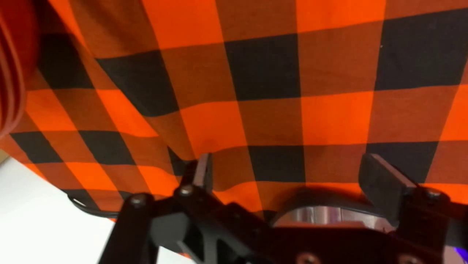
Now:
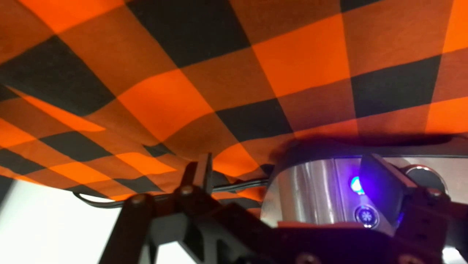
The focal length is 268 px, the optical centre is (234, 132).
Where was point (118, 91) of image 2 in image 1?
[183, 105]
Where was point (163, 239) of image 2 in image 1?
on the gripper
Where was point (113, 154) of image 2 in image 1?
[136, 164]
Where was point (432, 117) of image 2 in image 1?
hidden
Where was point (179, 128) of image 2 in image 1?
[213, 151]
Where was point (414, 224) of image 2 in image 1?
on the gripper
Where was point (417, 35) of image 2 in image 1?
[421, 123]
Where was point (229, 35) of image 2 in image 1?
[287, 86]
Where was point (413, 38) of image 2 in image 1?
[418, 125]
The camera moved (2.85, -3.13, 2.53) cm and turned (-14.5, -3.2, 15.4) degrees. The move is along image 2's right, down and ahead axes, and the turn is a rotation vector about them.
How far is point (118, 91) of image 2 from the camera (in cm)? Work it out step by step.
Same point in image 1: (183, 105)
Lens distortion: small
Without the rotation = (183, 105) rotated by (14.5, 3.2, -15.4) degrees = (181, 48)
Shift in x = 181 - 118 = 63 px
Pixels from centre = 181 - 234 = -53 px
Depth = (focal length * move right - pixels from centre * move ahead) / shift = (268 * 2.85 - (-53) * 2.53) / 63 = (763.8 - (-134.09)) / 63 = 897.89 / 63 = 14.3 cm
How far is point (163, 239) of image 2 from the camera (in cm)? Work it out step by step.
Same point in image 1: it moves with the camera, so can't triangulate
Estimated depth ≈ 11.3 cm
